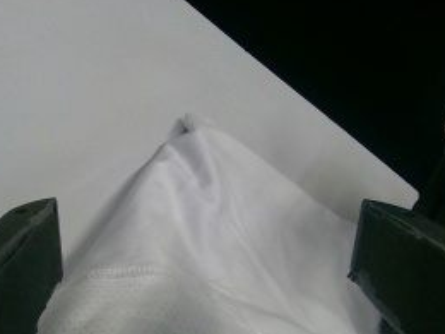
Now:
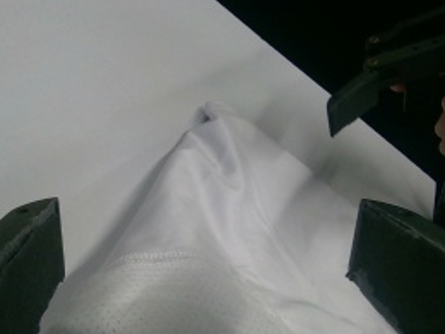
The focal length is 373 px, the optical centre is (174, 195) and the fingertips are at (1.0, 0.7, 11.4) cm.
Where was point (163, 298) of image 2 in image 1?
[122, 316]
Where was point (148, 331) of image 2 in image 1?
out of view
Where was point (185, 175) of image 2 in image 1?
[158, 188]
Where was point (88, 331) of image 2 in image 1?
out of view
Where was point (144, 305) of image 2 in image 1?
[101, 323]
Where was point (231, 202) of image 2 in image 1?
[206, 215]
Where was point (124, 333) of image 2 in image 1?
out of view
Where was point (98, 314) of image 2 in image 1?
[53, 332]
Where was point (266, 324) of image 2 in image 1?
out of view
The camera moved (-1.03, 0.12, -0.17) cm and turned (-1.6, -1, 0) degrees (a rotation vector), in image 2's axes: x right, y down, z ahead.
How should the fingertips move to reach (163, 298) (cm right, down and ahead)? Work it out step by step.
In image 1: (122, 316)
Lens distortion: small
Corrected for the turn = (122, 316) rotated by (1.6, 1, 0) degrees = (129, 304)
Disparity in x = 129 − 163 = -34 px
Pixels from centre = 129 − 174 = -45 px
Depth = (focal length × move right − pixels from centre × move ahead) / disparity = (373 × (-1.03) − (-45) × (-0.17)) / (-34) = (-384.19 − 7.65) / (-34) = -391.84 / (-34) = 11.5 cm
Right of the camera = (x − centre x) × depth / focal length = (163 − 174) × 11.5 / 373 = -0.3 cm
Down from the camera = (y − centre y) × depth / focal length = (298 − 195) × 11.5 / 373 = 3.2 cm
From the fingertips = (right, down, depth) − fingertips = (-0.3, 3.2, 11.5) − (1.0, 0.7, 11.4) = (-1.3, 2.5, 0.1) cm
Between the fingers? no
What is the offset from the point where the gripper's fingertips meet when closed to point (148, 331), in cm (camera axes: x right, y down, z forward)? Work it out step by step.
In image 1: out of view, so can't triangulate
Depth by eye ≈ 10.9 cm
Right of the camera = (x − centre x) × depth / focal length = (148 − 174) × 10.9 / 373 = -0.8 cm
Down from the camera = (y − centre y) × depth / focal length = (331 − 195) × 10.9 / 373 = 4.0 cm
From the fingertips = (right, down, depth) − fingertips = (-0.8, 4.0, 10.9) − (1.0, 0.7, 11.4) = (-1.8, 3.3, -0.5) cm
Between the fingers? no
